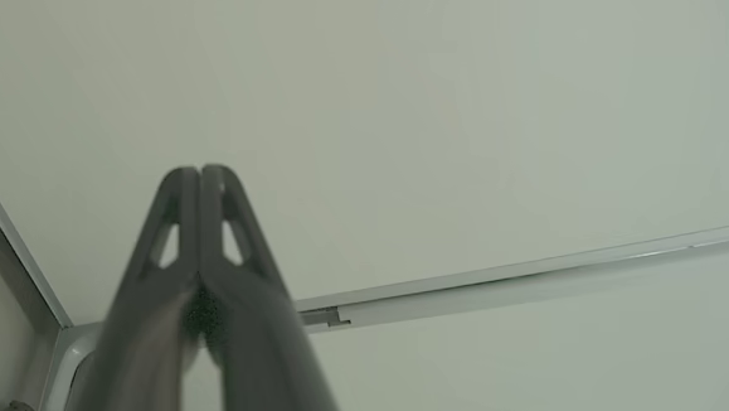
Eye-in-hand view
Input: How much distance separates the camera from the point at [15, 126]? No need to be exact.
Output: about 70 cm
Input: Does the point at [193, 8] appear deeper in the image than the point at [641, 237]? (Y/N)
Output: N
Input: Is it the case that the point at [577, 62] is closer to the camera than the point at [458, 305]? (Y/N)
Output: Y
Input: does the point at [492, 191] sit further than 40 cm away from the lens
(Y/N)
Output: Y
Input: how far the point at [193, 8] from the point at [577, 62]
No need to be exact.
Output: about 44 cm
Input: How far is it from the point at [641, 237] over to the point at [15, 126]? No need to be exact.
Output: about 85 cm
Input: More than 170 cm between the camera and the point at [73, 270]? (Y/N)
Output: N
